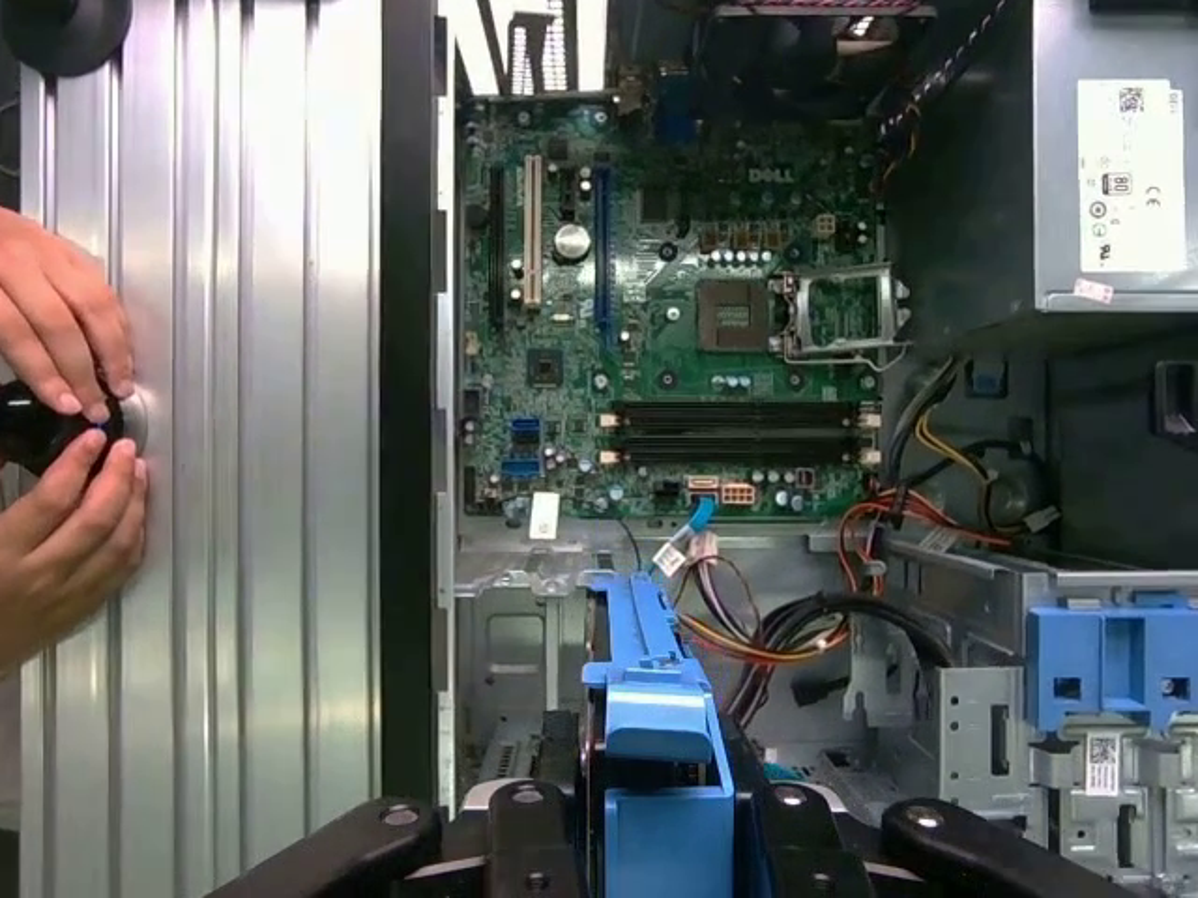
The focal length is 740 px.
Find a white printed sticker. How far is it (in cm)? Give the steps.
Position in the image: (1129, 120)
Opposite edges: (1132, 81), (1132, 272)
Apparent span = 272 - 81 = 191 px
True span ≈ 7.7 cm
Depth = focal length * true span / apparent span = 740 * 7.7 / 191 = 29.8 cm
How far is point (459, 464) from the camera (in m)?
0.429
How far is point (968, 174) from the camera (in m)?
0.346
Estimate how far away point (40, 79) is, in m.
0.445
